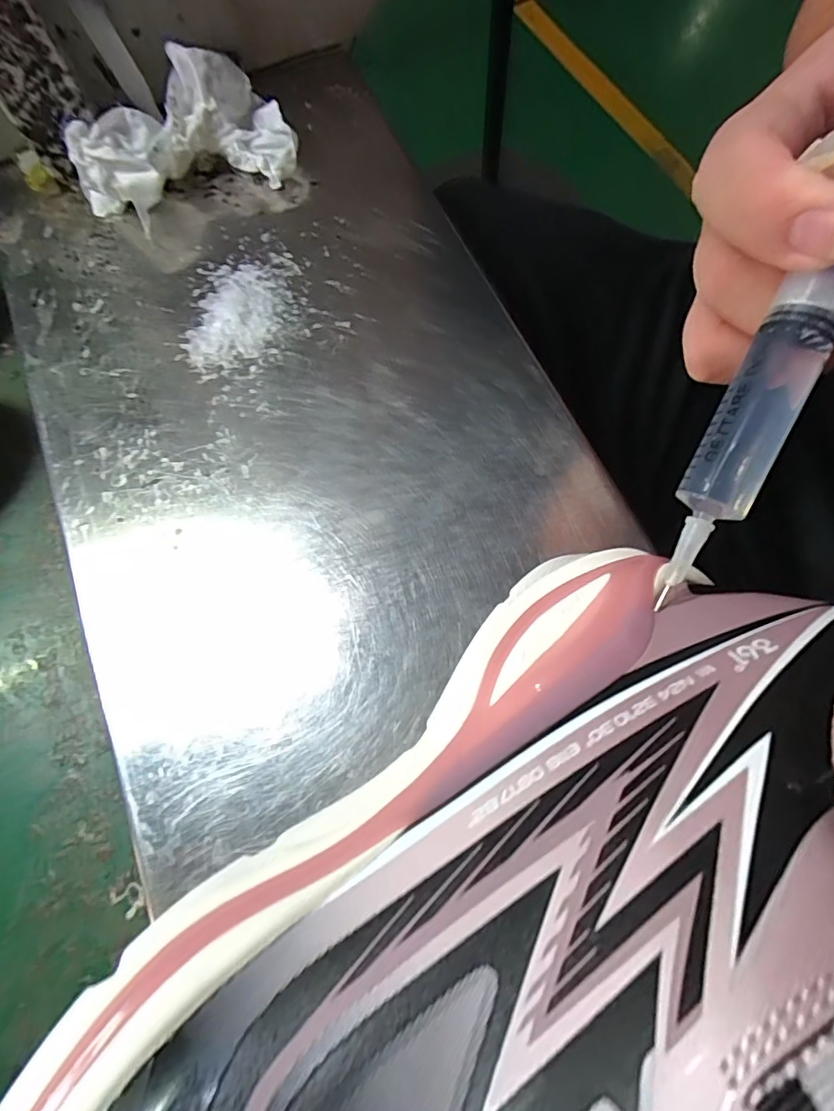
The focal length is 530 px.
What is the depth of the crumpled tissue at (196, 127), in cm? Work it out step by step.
Endpoints: (75, 168), (275, 100)
Real size ~ 11.5 cm
Size in pixels = sqrt((275 - 75)**2 + (168 - 100)**2) = 211 px
Depth = focal length * real size / size in pixels = 530 * 11.5 / 211 = 28.9 cm
